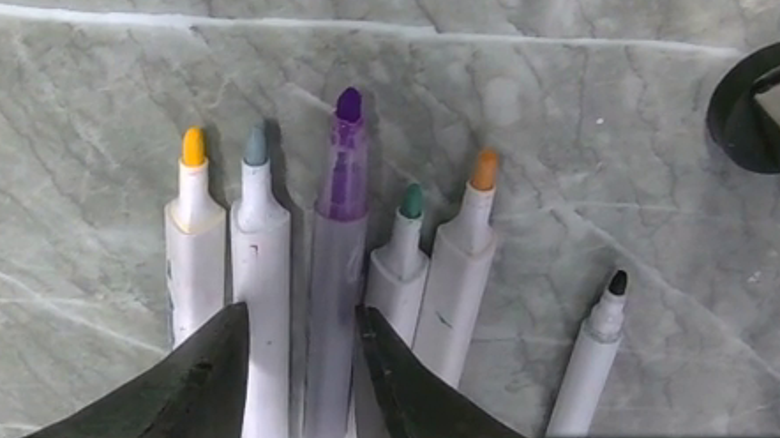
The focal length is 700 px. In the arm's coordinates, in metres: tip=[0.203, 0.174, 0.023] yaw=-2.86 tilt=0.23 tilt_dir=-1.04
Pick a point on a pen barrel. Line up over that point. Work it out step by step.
Pen barrel: at (260, 251)
Where the gripper would land: (300, 297)
Error right in the image: about -0.008 m
Error up in the image: about 0.015 m
Image right, in the arm's axes = (cos(yaw), sin(yaw)) = (cos(-2.86), sin(-2.86)) = (-0.961, -0.278)
Image up, in the arm's axes = (-sin(yaw), cos(yaw)) = (0.278, -0.961)
Move = error right * image right + error up * image up = -0.008 * (-0.961, -0.278) + 0.015 * (0.278, -0.961) = (0.012, -0.012) m
Goal = tip + move = (0.203, 0.174) + (0.012, -0.012) = (0.215, 0.162) m
Distance to move = sqrt(0.012^2 + (-0.012)^2) = 0.017 m
Already lined up (within 0.02 m)? 0.017 < 0.02, so yes
